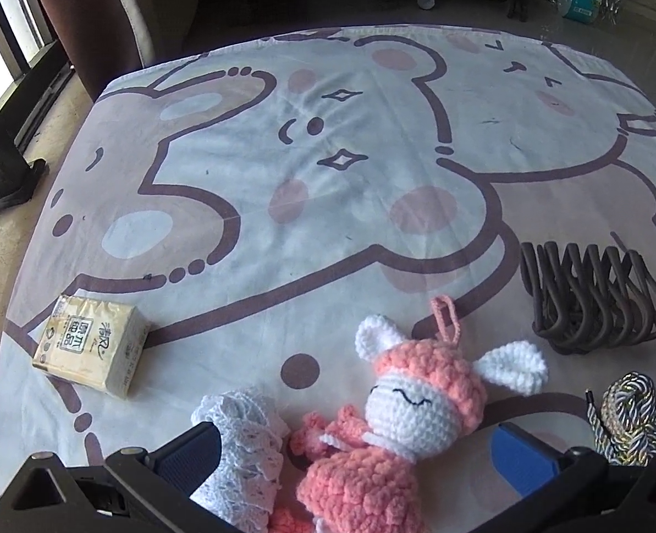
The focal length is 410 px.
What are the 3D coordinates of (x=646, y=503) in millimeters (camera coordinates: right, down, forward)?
(62, 43, 52)

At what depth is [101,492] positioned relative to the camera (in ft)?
0.250

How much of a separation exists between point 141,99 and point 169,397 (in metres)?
0.356

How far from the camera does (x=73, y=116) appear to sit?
21.81 inches

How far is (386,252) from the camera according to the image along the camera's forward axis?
0.261 m

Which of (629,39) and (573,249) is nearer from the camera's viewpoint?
(573,249)

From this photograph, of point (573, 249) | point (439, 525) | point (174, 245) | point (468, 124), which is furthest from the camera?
point (468, 124)

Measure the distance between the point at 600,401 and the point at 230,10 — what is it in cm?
108.2

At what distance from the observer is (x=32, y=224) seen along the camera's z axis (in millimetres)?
411

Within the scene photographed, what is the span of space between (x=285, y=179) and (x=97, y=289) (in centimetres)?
16.3

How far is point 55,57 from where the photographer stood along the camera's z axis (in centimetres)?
51.0

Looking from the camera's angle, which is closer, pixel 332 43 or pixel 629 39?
pixel 332 43

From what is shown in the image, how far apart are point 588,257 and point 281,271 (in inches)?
7.40

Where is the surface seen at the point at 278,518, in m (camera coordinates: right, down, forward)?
(-0.025, 0.115, 0.163)

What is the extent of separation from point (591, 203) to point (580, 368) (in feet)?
0.490

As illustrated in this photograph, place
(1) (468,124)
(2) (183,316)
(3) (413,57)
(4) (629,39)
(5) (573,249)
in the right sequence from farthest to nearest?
(4) (629,39)
(3) (413,57)
(1) (468,124)
(2) (183,316)
(5) (573,249)

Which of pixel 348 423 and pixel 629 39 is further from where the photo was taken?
pixel 629 39

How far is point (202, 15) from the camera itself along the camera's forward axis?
0.951 m

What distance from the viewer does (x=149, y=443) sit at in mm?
204

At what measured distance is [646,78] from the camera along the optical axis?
2.667 feet

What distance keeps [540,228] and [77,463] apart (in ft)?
1.147

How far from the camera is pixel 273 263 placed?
0.263m

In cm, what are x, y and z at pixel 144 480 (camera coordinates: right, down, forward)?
(-4.1, 4.4, 7.4)
